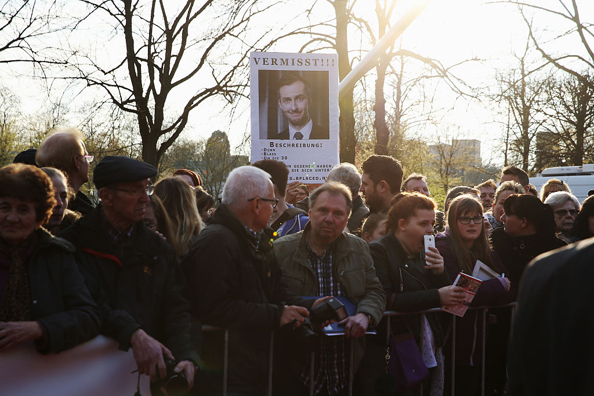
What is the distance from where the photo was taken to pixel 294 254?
4121 millimetres

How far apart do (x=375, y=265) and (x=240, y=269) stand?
127 cm

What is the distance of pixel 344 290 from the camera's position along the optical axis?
4.13 metres

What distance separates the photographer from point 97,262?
3121 mm

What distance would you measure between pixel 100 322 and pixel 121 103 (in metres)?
12.7

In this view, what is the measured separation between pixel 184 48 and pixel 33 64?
135 inches

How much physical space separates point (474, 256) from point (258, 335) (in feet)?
7.19

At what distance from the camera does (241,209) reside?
373 cm

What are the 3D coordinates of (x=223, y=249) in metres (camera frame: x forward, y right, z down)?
(3.46, -0.43, 0.30)

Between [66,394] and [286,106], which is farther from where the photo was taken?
[286,106]

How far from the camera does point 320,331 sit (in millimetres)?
3902

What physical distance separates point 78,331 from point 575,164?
19.8m

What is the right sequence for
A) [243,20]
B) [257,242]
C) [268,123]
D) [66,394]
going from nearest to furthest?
[66,394], [257,242], [268,123], [243,20]

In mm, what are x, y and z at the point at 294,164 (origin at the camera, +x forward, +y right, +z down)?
(6910, -24, -390)

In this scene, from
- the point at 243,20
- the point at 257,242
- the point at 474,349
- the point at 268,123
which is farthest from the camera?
the point at 243,20

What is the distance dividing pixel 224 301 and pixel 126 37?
12.3 meters

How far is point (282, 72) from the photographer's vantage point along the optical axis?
280 inches

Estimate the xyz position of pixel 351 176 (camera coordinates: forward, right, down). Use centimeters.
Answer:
(574, 52, -21)

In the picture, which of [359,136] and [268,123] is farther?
[359,136]

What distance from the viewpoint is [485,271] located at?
482 cm

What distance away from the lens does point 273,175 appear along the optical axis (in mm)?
5254

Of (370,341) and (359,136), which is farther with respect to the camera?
(359,136)

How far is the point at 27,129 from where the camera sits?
21656 mm
